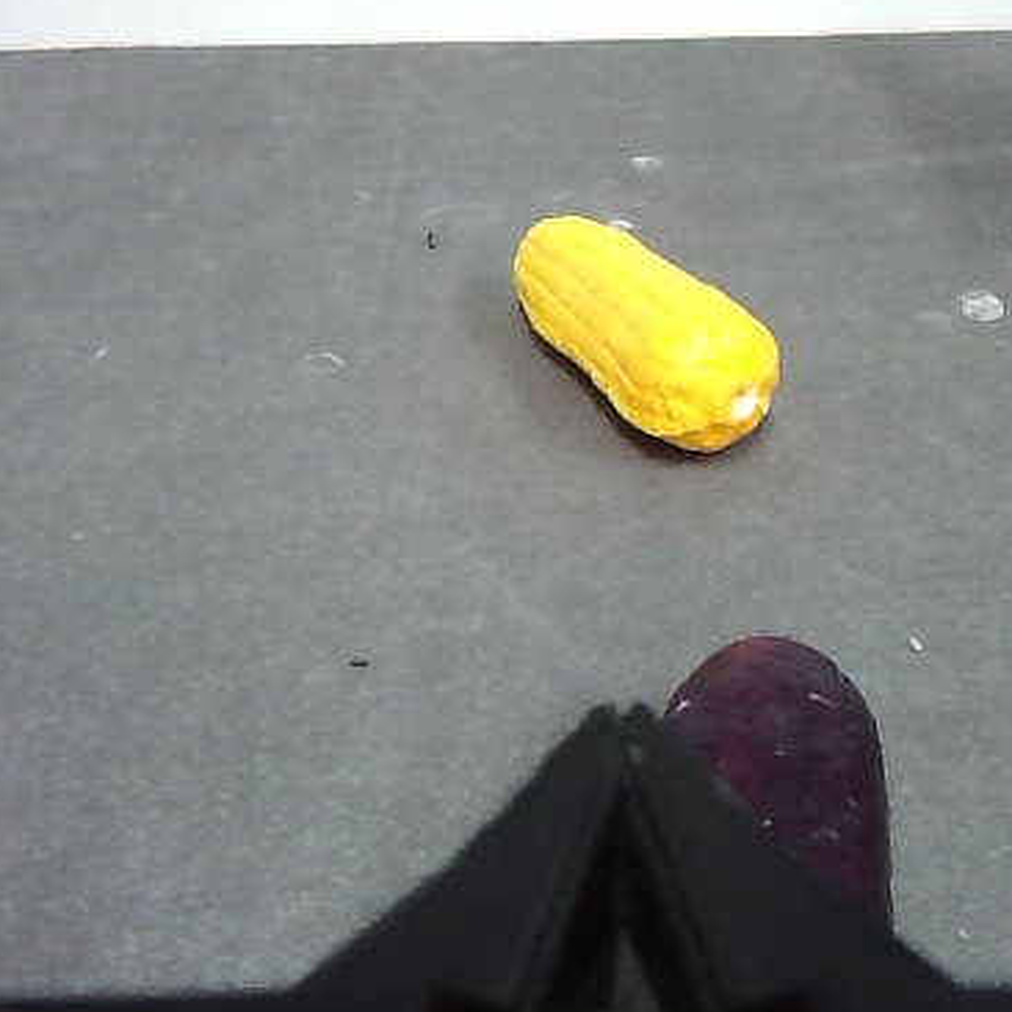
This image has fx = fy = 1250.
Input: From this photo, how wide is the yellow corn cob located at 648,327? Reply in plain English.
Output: 4.7 centimetres wide.
